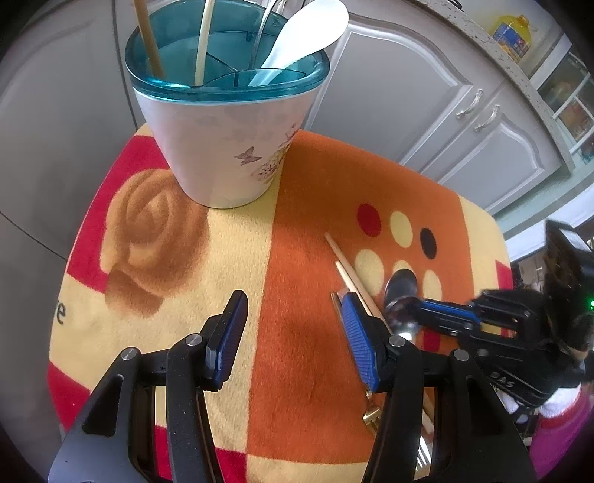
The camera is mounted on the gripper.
1. Which one is closer to the lens, the floral utensil holder at column 230, row 148 or the spot at column 238, row 222, in this image? Answer "None" if you can't see it.
the floral utensil holder at column 230, row 148
2. camera to the spot at column 332, row 90 longer than camera to the spot at column 334, row 365? Reply YES or NO.
YES
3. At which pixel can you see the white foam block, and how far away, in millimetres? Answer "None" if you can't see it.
None
4. In this picture, how far from the camera is the spot at column 264, row 395? Use millimetres.
approximately 136 millimeters
